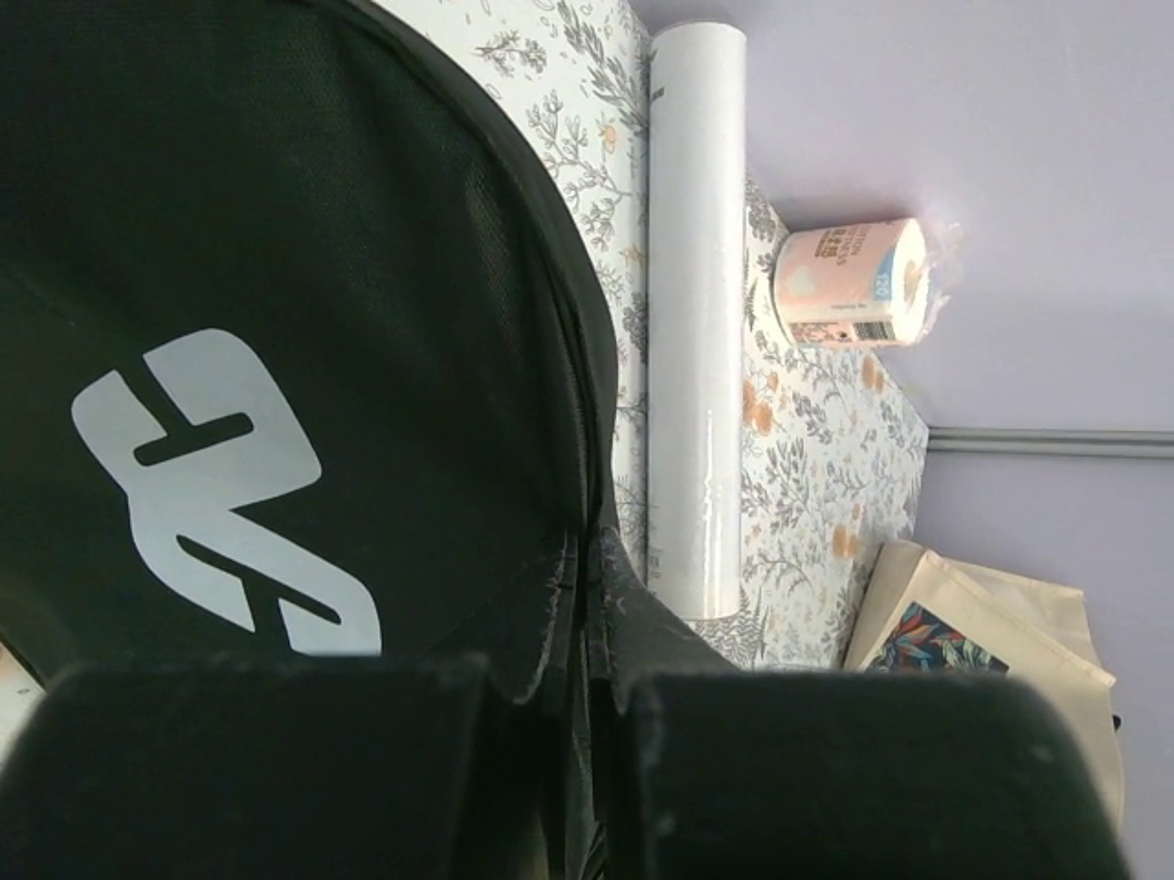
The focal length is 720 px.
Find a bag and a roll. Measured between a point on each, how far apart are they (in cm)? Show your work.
Bag: at (936, 613), depth ~ 78.2 cm
Roll: at (699, 59), depth ~ 45.8 cm
Offset across the image ~ 53.3 cm
Depth offset = 78.2 - 45.8 = 32.4 cm
Total distance = sqrt(offset across the image**2 + depth offset**2) = sqrt(53.3**2 + 32.4**2) = 62.4 cm
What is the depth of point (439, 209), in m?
0.148
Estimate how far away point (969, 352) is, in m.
0.814
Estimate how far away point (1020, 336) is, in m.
0.751
